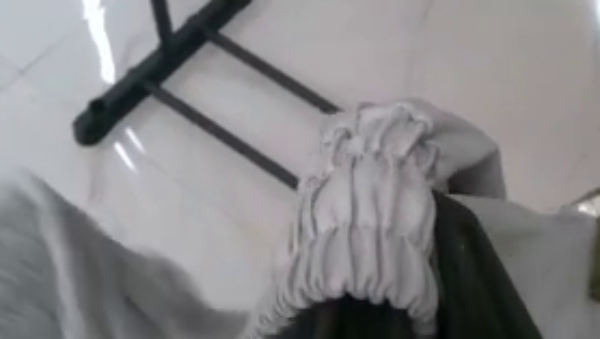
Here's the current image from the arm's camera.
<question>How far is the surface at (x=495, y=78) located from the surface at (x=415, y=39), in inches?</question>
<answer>Approximately 6.1 inches.</answer>
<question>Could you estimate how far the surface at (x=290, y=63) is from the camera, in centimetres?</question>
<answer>120.0 centimetres or so.</answer>
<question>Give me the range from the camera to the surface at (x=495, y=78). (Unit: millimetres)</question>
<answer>Roughly 1203 millimetres from the viewpoint.</answer>
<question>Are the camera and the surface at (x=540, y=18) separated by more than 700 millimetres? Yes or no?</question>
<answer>Yes</answer>
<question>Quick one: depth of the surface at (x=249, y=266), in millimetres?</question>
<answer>I'd say 1008 millimetres.</answer>
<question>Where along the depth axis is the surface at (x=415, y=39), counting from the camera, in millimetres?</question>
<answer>About 1237 millimetres from the camera.</answer>
